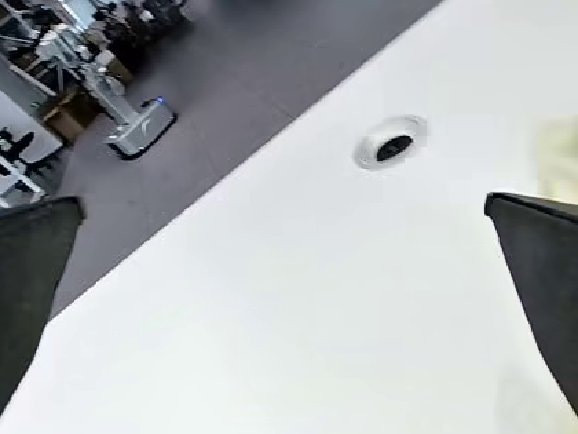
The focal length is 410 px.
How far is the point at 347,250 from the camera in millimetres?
277

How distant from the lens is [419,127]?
318 millimetres

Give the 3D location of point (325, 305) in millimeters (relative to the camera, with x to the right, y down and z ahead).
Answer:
(23, 54, 258)

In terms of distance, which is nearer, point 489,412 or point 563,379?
point 563,379

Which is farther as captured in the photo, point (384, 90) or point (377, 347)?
point (384, 90)

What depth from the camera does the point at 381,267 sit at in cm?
25.0

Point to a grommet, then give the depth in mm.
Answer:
(388,142), 327 mm

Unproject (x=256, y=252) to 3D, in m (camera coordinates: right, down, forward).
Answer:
(-0.026, 0.028, 0.332)

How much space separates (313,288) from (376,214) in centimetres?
6.7

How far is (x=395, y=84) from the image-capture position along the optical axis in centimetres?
37.8

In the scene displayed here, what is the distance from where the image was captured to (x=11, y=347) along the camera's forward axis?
7.7 centimetres

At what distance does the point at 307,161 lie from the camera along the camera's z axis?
0.377 m

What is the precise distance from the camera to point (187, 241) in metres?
0.406

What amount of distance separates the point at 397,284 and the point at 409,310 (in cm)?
2.0

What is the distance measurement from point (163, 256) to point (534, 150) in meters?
0.331

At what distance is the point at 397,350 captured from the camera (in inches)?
8.32

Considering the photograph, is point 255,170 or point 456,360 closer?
point 456,360

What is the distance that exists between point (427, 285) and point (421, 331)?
26 millimetres
